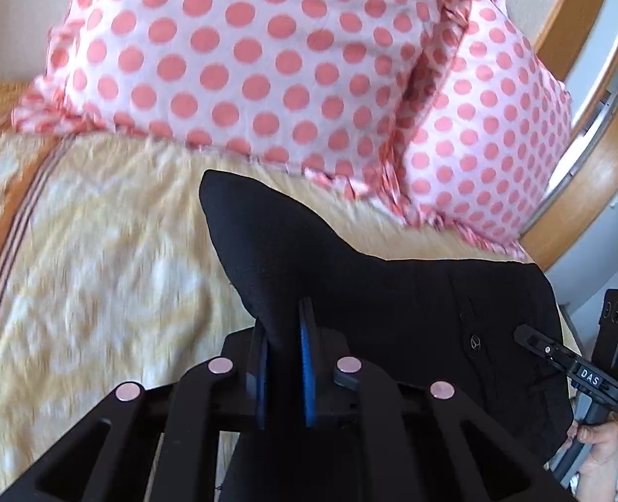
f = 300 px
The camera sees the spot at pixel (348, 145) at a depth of 35cm.
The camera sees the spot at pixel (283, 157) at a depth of 33cm.
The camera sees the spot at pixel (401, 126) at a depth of 44cm.
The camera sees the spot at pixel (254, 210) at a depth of 15cm.
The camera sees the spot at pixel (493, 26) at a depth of 30cm.
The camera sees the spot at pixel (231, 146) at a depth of 31cm.
